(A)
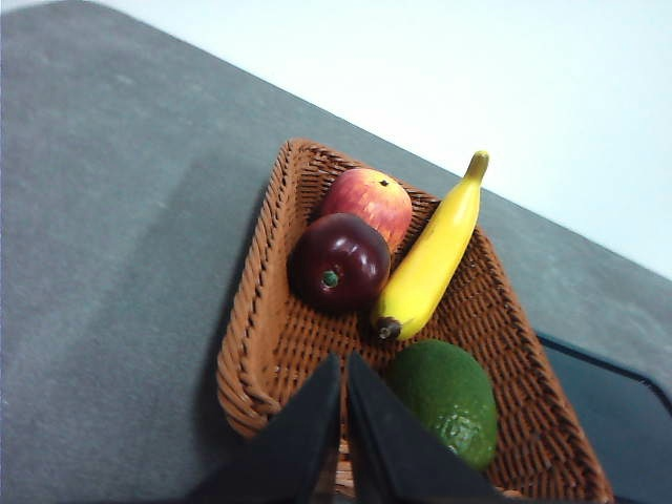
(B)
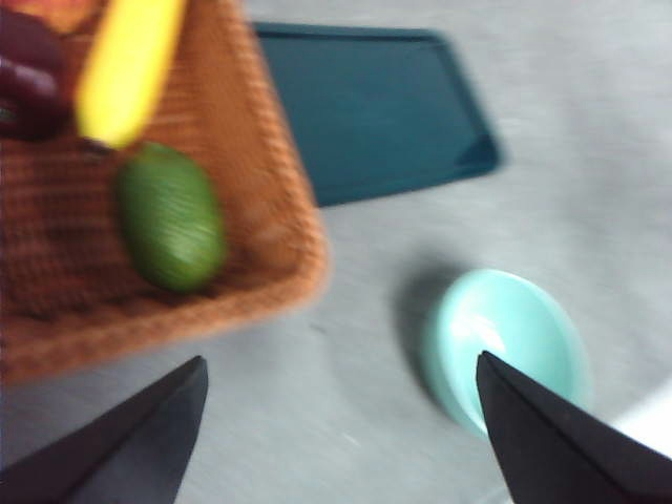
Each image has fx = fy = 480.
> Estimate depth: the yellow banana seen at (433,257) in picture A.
353mm
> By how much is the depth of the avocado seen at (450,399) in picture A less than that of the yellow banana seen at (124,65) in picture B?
46mm
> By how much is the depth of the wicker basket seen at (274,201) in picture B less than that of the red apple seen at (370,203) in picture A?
48mm
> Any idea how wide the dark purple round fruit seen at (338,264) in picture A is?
62mm
